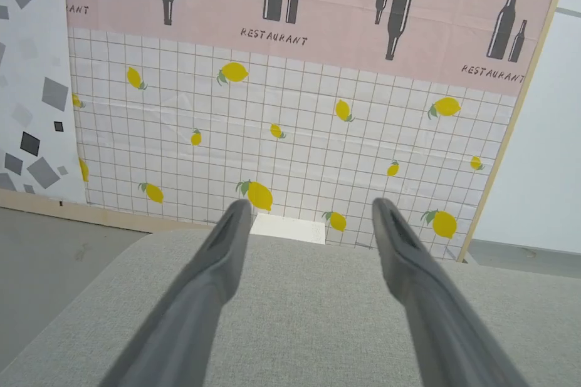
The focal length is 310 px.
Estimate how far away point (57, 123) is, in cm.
93.8
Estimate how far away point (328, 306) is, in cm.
34.8
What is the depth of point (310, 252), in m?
0.458
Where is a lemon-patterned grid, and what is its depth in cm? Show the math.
Location: (320, 159)
Edges: (76, 114), (487, 178)
Size in pixels = √((487 - 76)² + (178 - 114)²) = 416 px
Physical size ≈ 126.2 cm
Distance = focal length × physical size / size in pixels = 310 × 126.2 / 416 = 94.0 cm
